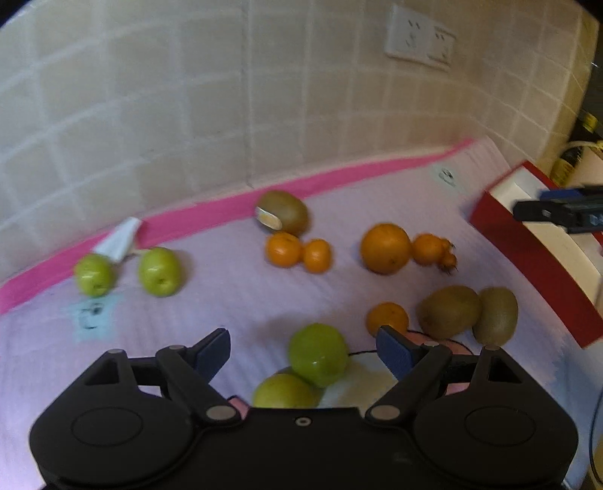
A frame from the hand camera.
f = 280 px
the point at (184, 164) depth estimate (millimeters)	292
the point at (350, 118) to the point at (421, 106) straight line (millimeters)	167
camera range to the point at (282, 86) (millimeters)	284
farther target (the point at (428, 245), the point at (350, 118))	point at (350, 118)
the point at (140, 307) depth (from camera) (millimeters)	249
the point at (421, 106) distance from lens (millimeters)	414
the point at (422, 105) depth estimate (millimeters)	414
